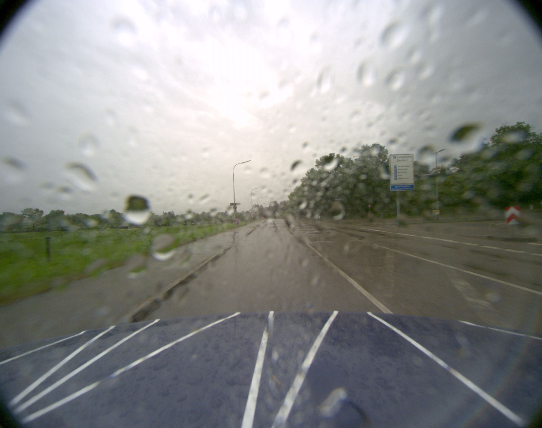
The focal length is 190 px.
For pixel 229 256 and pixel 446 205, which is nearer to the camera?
pixel 229 256

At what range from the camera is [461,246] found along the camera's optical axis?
26.2 feet

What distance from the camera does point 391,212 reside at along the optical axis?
39.4 meters

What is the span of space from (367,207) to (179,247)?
42.9m

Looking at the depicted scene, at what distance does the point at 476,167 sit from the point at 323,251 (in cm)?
4091

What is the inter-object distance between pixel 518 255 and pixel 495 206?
39.0 meters

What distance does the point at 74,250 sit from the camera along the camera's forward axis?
24.8 m

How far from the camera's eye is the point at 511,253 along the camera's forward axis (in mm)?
6442

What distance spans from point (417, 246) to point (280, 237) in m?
7.76

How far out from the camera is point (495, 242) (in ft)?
26.6

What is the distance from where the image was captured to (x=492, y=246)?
7.94m

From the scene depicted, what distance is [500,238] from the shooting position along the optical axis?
825 cm

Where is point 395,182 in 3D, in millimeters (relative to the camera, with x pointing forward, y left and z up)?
(15790, -10231, 2805)

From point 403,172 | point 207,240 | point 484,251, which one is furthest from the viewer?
point 403,172

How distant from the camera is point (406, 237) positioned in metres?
11.4

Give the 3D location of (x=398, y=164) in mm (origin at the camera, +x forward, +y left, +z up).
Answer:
(15798, -10465, 4299)

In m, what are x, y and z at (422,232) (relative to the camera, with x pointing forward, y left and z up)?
(12.44, -9.80, -1.10)

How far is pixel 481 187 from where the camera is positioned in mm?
31787

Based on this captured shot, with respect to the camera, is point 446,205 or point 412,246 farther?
point 446,205

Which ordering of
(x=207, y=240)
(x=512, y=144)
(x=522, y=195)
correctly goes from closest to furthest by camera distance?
1. (x=207, y=240)
2. (x=512, y=144)
3. (x=522, y=195)

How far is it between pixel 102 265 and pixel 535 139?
2051 inches

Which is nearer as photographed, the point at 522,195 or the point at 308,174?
the point at 522,195

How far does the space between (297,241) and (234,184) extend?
15997mm
